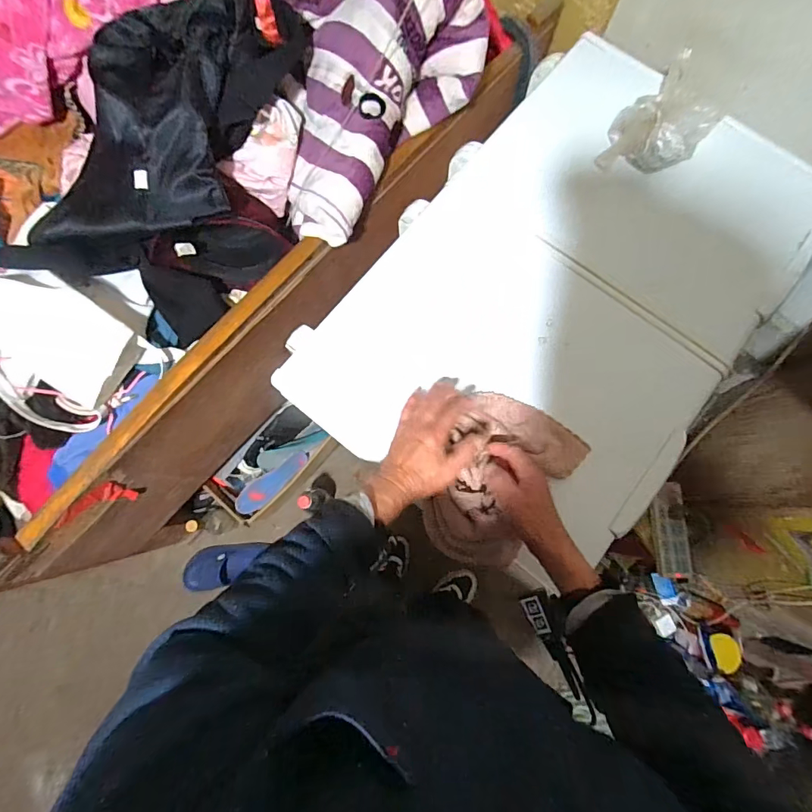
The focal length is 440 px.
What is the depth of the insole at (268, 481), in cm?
122.2
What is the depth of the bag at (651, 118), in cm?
65.7
